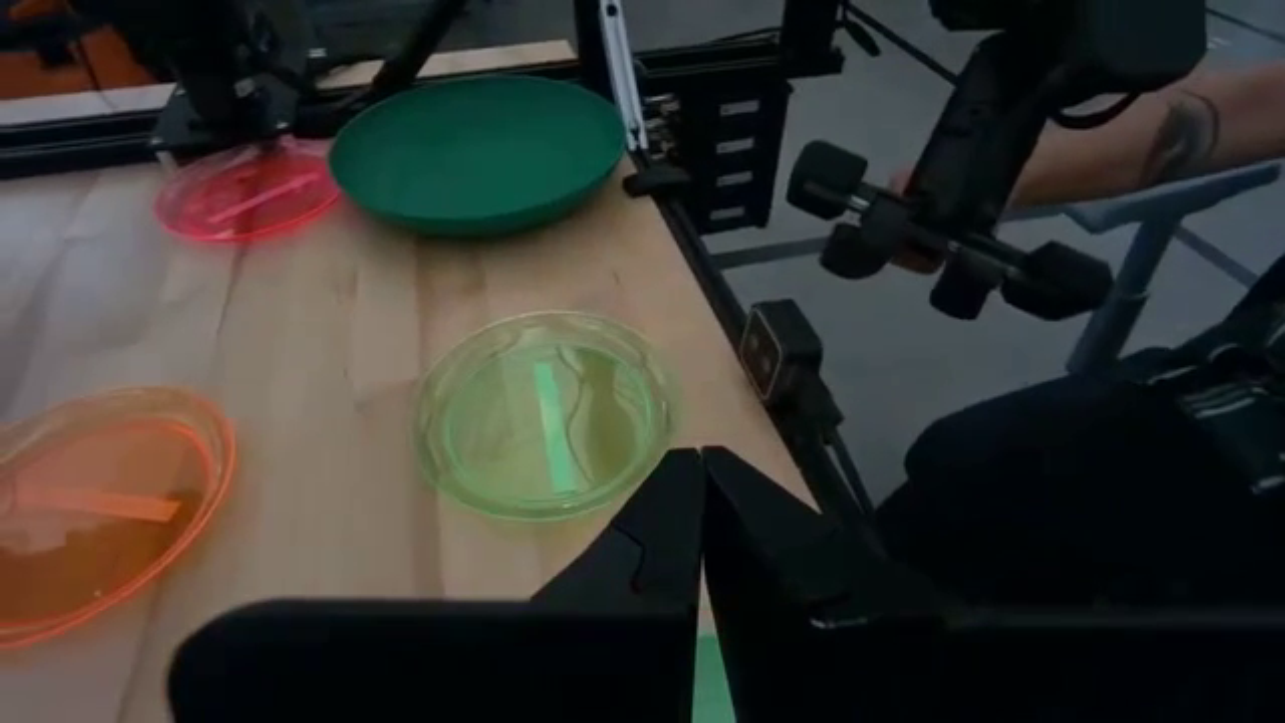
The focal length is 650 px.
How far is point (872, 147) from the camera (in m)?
2.341
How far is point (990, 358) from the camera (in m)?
1.573
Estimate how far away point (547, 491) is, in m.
0.365
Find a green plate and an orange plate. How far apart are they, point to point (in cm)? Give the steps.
Green plate: at (474, 157), depth ~ 61.7 cm
Orange plate: at (117, 462), depth ~ 37.4 cm
Gap in the image plane ~ 29.4 cm
Depth gap = 61.7 - 37.4 = 24.3 cm
Distance = sqrt(gap in the image plane**2 + depth gap**2) = sqrt(29.4**2 + 24.3**2) = 38.1 cm
